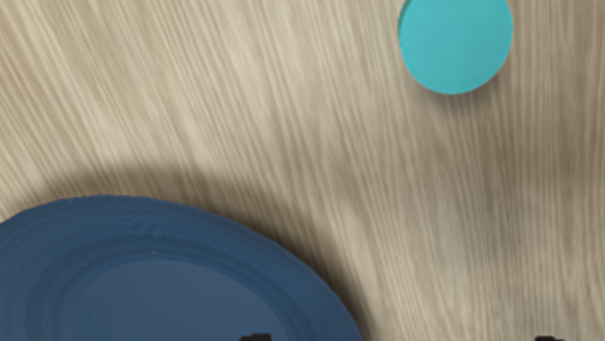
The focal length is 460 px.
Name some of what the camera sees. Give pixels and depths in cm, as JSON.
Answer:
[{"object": "cylinder", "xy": [455, 33], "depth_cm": 14.1}, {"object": "plate", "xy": [148, 319], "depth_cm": 23.7}]

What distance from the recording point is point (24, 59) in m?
0.198

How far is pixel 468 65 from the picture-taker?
0.144 meters

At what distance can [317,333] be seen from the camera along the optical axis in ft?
0.701

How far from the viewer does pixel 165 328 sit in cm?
23.8

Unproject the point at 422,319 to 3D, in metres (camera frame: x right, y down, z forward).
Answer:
(0.061, 0.075, 0.216)

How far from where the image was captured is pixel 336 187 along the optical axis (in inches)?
7.75

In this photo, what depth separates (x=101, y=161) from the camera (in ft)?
0.690

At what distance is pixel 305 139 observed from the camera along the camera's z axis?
0.626 feet

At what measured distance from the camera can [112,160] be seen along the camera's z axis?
20.9cm
